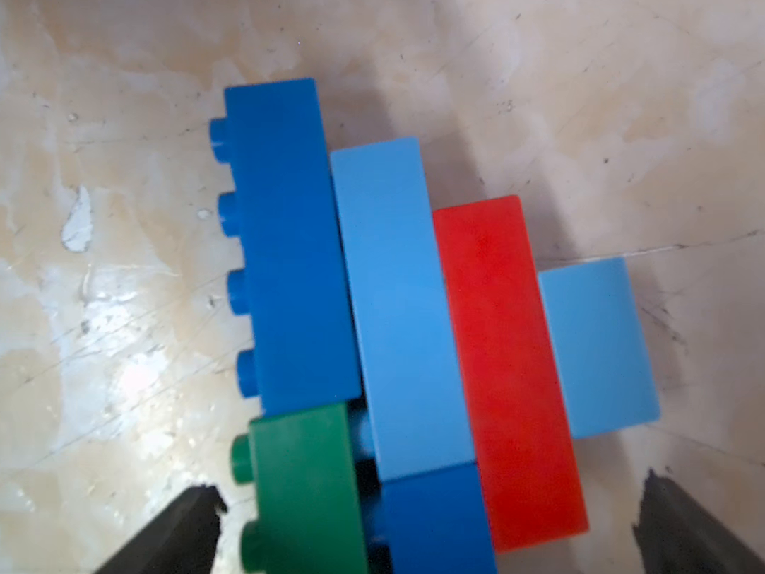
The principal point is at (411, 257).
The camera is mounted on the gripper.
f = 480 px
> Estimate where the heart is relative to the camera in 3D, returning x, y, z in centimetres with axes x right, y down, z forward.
[-0.4, 1.2, 9.9]
